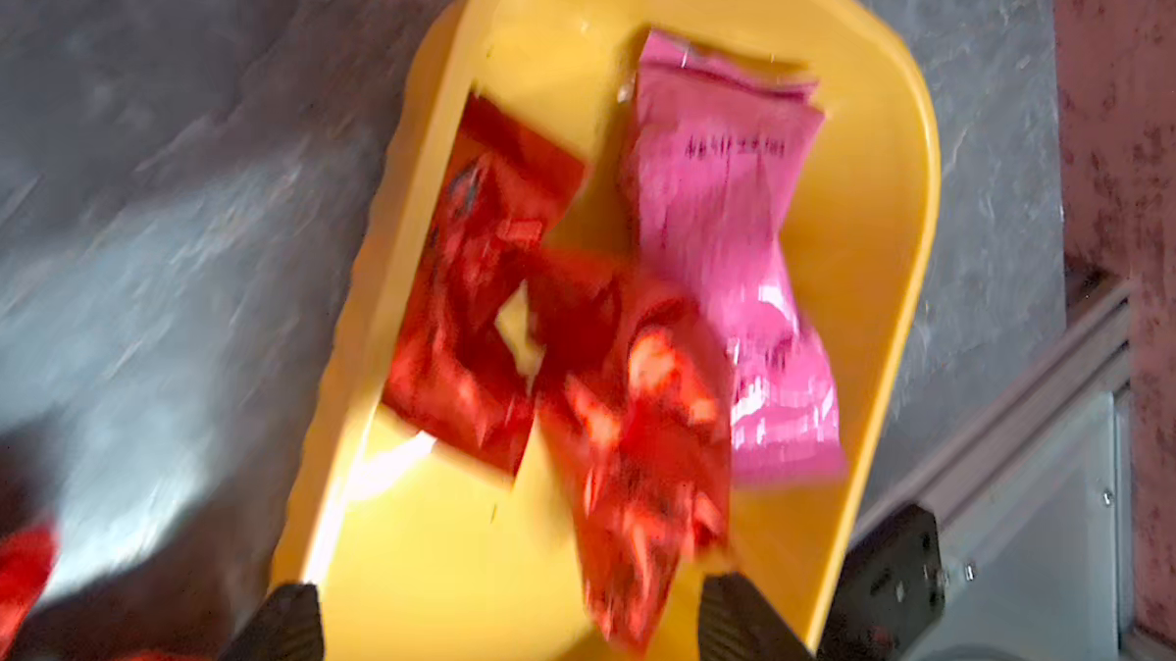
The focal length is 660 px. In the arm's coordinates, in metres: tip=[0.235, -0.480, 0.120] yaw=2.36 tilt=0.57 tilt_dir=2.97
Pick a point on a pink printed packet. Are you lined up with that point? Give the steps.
Pink printed packet: pixel (724, 132)
Going straight down, the gripper lands at: (335, 370)
Error right in the image ≈ 0.104 m
Error up in the image ≈ 0.063 m
Image right, in the arm's axes = (cos(yaw), sin(yaw)) = (cos(2.36), sin(2.36)) = (-0.710, 0.704)
Image up, in the arm's axes = (-sin(yaw), cos(yaw)) = (-0.704, -0.710)
Move = error right * image right + error up * image up = 0.104 * (-0.710, 0.704) + 0.063 * (-0.704, -0.710) = (-0.118, 0.028) m
Goal = tip + move = (0.235, -0.480) + (-0.118, 0.028) = (0.117, -0.452) m
Length of the move = sqrt((-0.118)^2 + 0.028^2) = 0.121 m
Lined up (within 0.02 m)? 0.121 >= 0.02, so no
